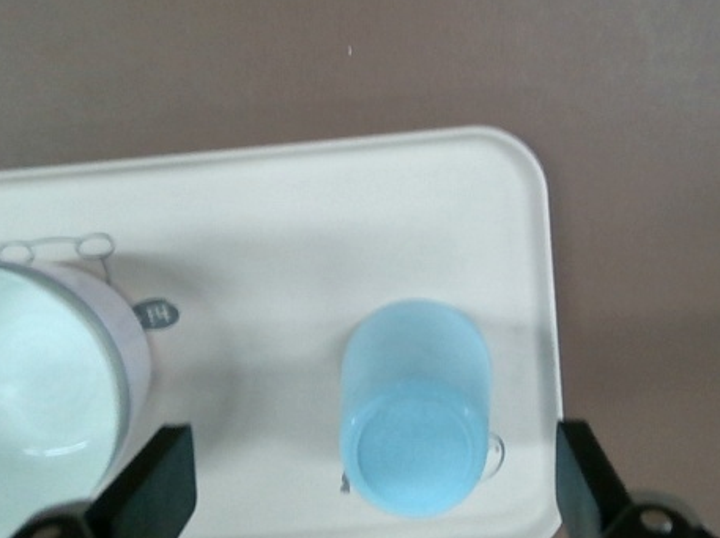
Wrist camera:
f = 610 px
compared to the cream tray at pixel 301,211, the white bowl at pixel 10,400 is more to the left in this shot.
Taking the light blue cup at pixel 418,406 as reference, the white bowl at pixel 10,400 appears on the left side in the photo.
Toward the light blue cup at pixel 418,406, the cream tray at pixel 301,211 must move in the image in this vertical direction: down.
